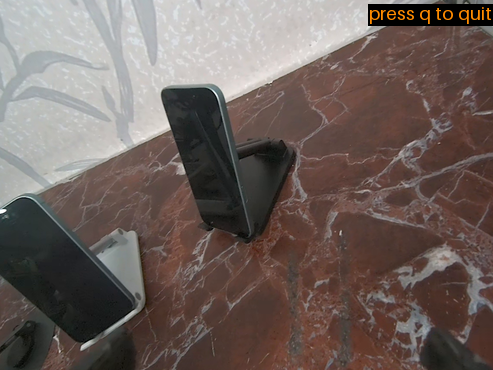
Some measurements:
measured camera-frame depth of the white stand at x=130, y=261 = 35.9 cm
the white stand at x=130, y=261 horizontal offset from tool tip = left by 17.5 cm
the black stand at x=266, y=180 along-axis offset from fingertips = 24.8 cm
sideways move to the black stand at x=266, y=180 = left by 0.8 cm
